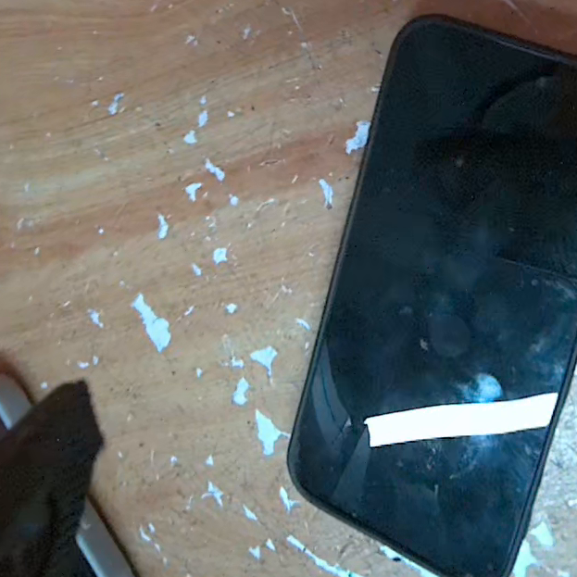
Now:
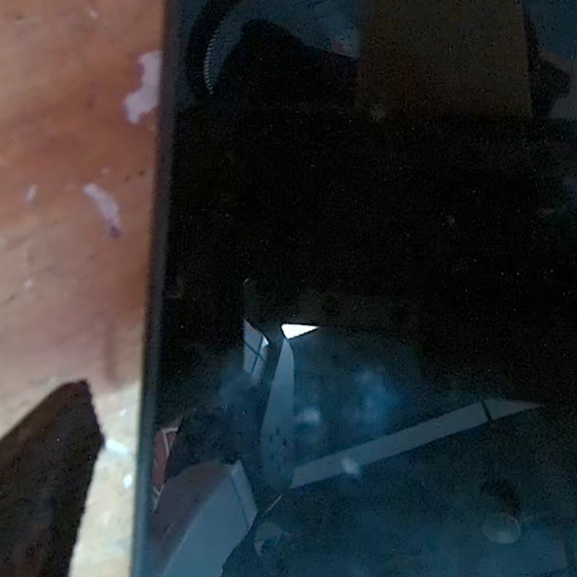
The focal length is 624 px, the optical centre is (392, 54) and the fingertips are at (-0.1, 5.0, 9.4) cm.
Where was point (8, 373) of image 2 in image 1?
[262, 270]
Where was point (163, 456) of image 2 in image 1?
[326, 334]
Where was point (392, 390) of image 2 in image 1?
[450, 304]
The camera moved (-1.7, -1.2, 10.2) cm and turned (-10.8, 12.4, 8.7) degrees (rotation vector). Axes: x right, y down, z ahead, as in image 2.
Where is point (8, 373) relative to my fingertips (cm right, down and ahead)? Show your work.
Same point in image 1: (262, 270)
Lens distortion: small
With the camera's turn undone = (262, 270) rotated by (10.8, -12.4, -8.7) degrees = (150, 182)
Disparity in y = 182 - 373 = -191 px
Pixels from centre = 182 - 54 = 128 px
Depth = (focal length * move down - pixels from centre * move ahead) / disparity = (624 * (-1.2) - 128 * 10.2) / (-191) = (-748.8 - 1305.6) / (-191) = -2054.4 / (-191) = 10.8 cm
Right of the camera ≈ -6.6 cm
Down from the camera ≈ 5.2 cm
From the fingertips = (right, down, depth) - fingertips = (-6.6, 5.2, 10.8) - (-0.1, 5.0, 9.4) = (-6.5, 0.2, 1.4) cm
Between the fingers? no
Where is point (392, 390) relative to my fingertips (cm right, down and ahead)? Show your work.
Same point in image 1: (450, 304)
Lens distortion: small
With the camera's turn undone = (450, 304) rotated by (10.8, -12.4, -8.7) degrees = (342, 174)
Disparity in y = 174 - 390 = -216 px
Pixels from centre = 174 - 54 = 120 px
Depth = (focal length * move down - pixels from centre * move ahead) / disparity = (624 * (-1.2) - 120 * 10.2) / (-216) = (-748.8 - 1224) / (-216) = -1972.8 / (-216) = 9.1 cm
Right of the camera ≈ 0.0 cm
Down from the camera ≈ 4.6 cm
From the fingertips = (right, down, depth) - fingertips = (0.0, 4.6, 9.1) - (-0.1, 5.0, 9.4) = (0.1, -0.4, -0.3) cm
Between the fingers? yes
